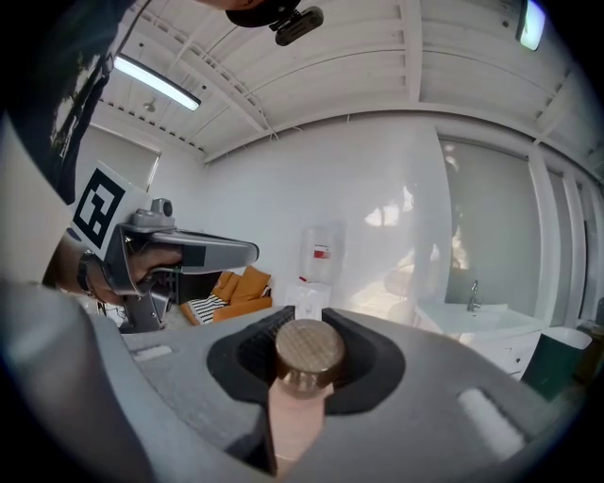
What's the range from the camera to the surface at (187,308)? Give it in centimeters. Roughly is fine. 124 centimeters
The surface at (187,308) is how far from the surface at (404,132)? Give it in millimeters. 3078 millimeters
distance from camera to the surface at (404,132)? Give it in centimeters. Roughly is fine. 113 centimeters
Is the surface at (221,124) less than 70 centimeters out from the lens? No
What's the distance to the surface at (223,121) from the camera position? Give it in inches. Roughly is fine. 67 inches
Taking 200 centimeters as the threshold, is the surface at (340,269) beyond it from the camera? No
